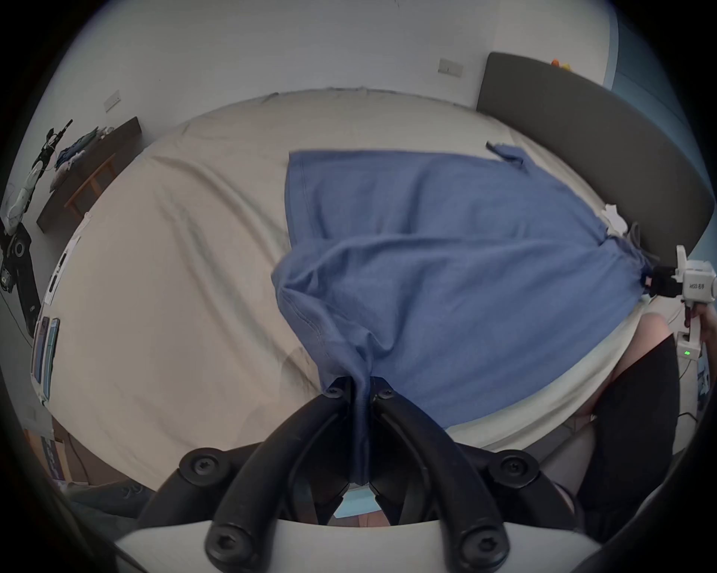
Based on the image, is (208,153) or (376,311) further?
(208,153)

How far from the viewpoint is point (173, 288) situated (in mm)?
166

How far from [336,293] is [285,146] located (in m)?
0.329

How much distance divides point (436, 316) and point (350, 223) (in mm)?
124

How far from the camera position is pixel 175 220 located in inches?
8.16

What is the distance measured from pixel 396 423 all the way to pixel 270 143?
470mm

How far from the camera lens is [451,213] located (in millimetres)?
227

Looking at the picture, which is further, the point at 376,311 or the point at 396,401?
the point at 376,311

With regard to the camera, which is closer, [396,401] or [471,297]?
[396,401]

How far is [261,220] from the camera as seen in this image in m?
0.206

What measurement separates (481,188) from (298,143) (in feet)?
1.063

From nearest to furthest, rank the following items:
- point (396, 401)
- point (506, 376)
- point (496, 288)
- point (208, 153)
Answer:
point (396, 401) → point (506, 376) → point (496, 288) → point (208, 153)

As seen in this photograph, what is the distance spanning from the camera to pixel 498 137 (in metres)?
0.512

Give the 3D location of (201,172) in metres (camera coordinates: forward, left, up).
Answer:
(0.280, 0.287, 0.211)

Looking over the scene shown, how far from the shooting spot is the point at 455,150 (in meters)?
0.353

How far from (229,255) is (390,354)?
17.8 cm

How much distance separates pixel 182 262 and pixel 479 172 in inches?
17.23

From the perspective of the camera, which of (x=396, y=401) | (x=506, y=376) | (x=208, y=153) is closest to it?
(x=396, y=401)

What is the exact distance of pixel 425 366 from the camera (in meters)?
0.151

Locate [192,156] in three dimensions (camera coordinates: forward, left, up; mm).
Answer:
(337, 393, 310)

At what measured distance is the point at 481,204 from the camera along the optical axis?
0.242m

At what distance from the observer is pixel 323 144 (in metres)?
0.322

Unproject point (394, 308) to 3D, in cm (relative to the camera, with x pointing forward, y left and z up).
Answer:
(16.4, -2.8, -1.6)
